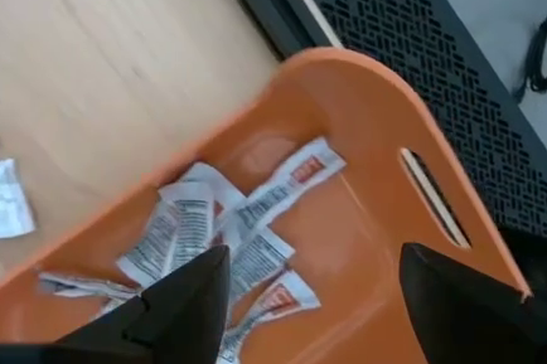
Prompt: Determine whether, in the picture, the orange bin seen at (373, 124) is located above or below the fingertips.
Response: The orange bin seen at (373, 124) appears above the fingertips in the picture.

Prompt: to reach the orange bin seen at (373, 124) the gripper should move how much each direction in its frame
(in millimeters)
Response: I'd say 25 millimetres right, 27 millimetres up and 50 millimetres forward.

